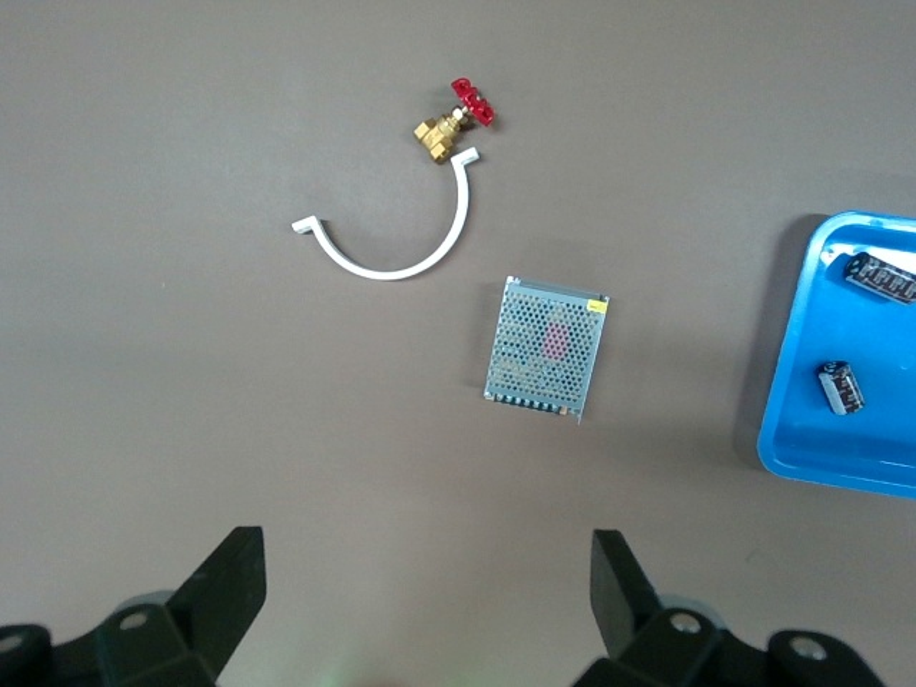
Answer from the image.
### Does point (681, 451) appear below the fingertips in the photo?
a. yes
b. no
b

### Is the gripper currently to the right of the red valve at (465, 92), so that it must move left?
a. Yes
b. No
b

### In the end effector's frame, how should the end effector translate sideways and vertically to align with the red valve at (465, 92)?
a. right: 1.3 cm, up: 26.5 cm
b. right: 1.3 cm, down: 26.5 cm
a

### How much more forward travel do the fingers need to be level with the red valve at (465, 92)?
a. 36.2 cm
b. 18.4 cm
a

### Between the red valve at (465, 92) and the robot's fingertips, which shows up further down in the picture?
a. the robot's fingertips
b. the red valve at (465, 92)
a

